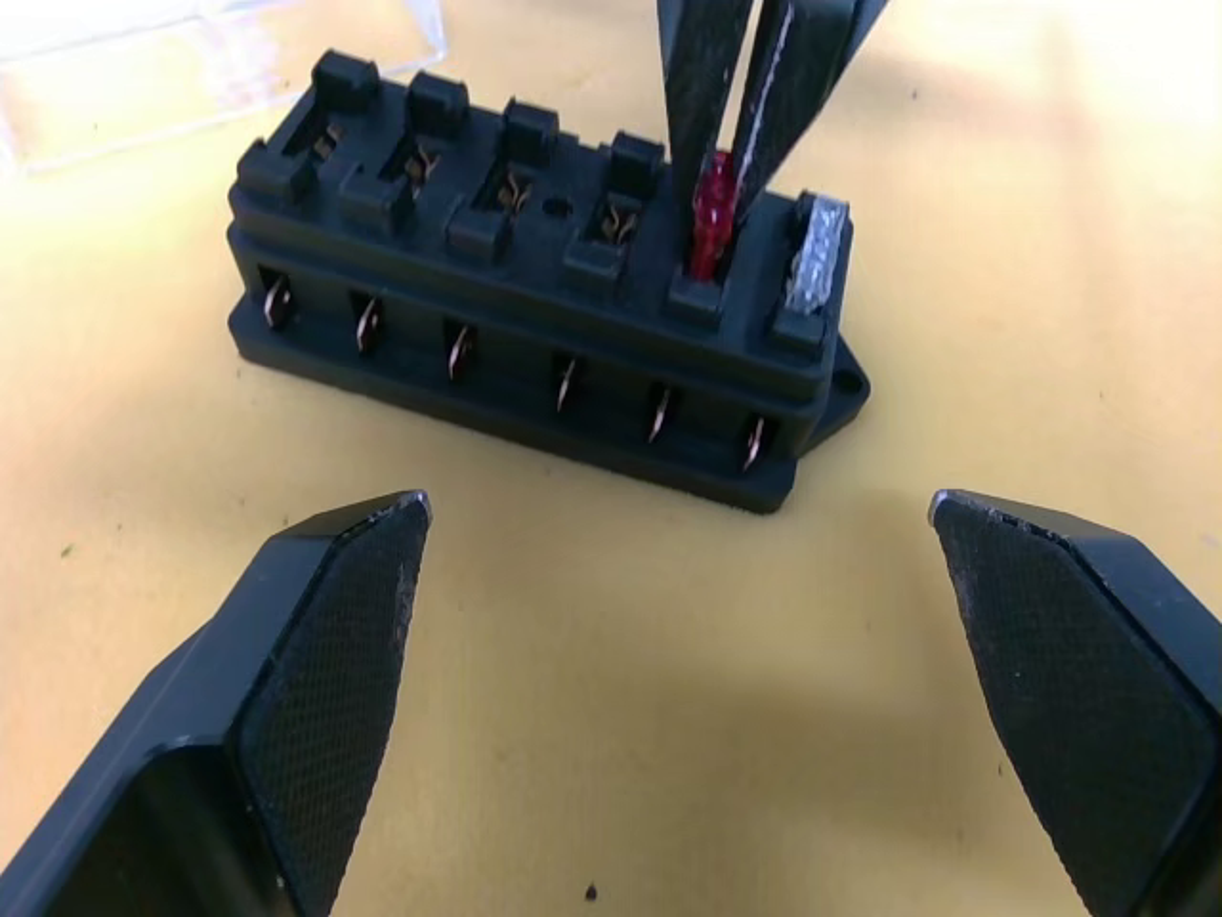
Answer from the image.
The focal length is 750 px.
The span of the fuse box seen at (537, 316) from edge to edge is 4.5 cm.
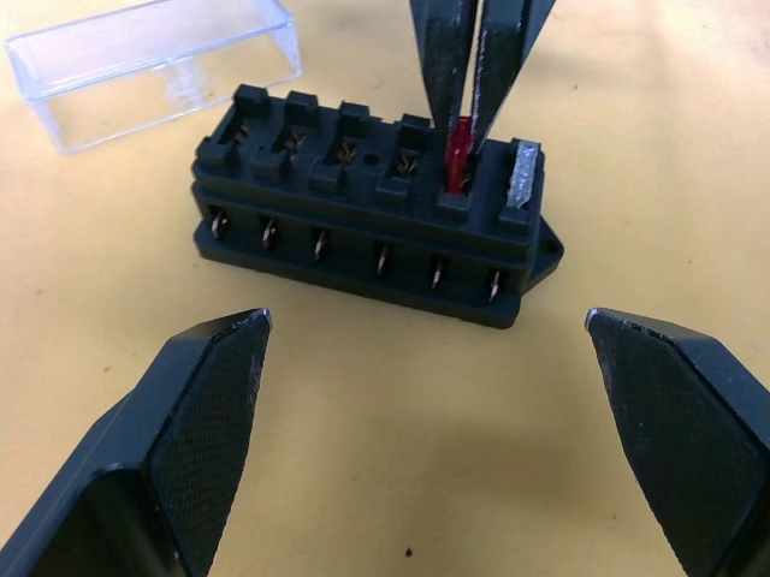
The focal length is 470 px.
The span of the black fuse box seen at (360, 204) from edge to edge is 4.8 cm.
